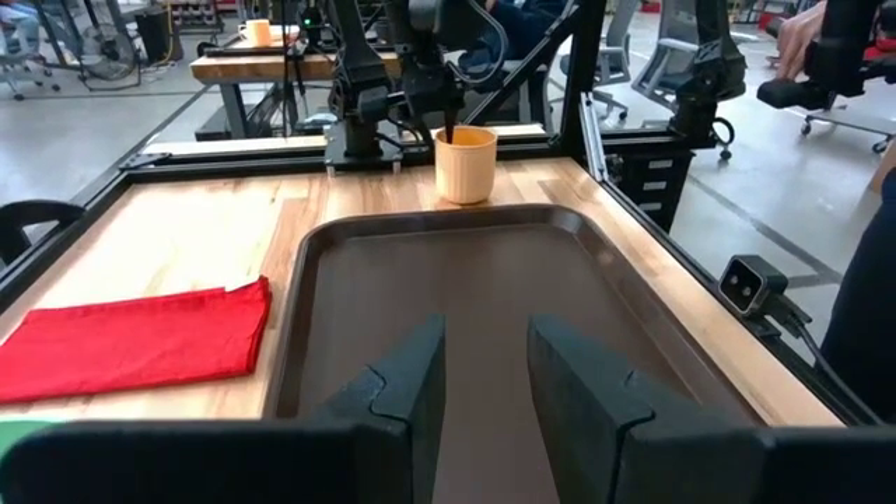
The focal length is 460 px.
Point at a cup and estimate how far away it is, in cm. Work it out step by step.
Position in the image: (465, 156)
Edge pixels: (436, 165), (494, 165)
Size in pixels = 494 - 436 = 58 px
Physical size ≈ 8.1 cm
Depth = focal length * physical size / size in pixels = 460 * 8.1 / 58 = 64.2 cm
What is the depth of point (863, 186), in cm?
257.2
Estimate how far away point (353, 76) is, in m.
0.65
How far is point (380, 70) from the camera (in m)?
0.66
